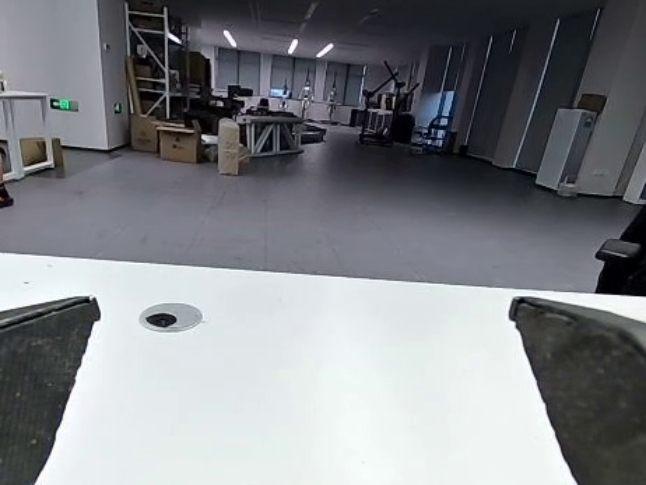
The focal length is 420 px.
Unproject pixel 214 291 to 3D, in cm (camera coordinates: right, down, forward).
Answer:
(-12.3, 5.6, 47.3)

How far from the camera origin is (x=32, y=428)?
6.9 cm

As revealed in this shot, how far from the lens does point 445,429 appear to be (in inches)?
12.00

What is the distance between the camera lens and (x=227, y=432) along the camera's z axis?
275 mm

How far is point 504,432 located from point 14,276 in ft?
1.642

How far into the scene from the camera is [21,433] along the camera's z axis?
66 mm

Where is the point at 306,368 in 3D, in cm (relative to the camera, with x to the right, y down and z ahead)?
(-1.4, 10.8, 35.5)

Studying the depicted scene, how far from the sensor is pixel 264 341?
0.388 m

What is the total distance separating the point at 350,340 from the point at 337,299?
8.5cm

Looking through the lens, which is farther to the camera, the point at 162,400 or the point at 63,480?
the point at 162,400

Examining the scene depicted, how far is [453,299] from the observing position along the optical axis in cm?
52.2

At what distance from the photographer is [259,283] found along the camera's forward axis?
0.506 m

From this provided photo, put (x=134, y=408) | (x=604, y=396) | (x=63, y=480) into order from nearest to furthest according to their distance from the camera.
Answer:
(x=604, y=396)
(x=63, y=480)
(x=134, y=408)

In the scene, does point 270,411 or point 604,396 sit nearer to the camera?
point 604,396

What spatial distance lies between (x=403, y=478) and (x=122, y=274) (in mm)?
380

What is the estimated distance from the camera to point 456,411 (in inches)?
12.83

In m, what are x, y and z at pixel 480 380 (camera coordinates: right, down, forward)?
(0.139, 0.122, 0.370)

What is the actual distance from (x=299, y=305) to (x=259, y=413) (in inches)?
6.95

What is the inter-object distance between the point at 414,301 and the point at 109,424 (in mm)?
351

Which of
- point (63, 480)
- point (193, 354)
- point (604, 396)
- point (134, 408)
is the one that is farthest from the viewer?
point (193, 354)

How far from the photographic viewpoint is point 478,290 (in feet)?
1.851

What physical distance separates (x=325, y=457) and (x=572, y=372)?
229 millimetres
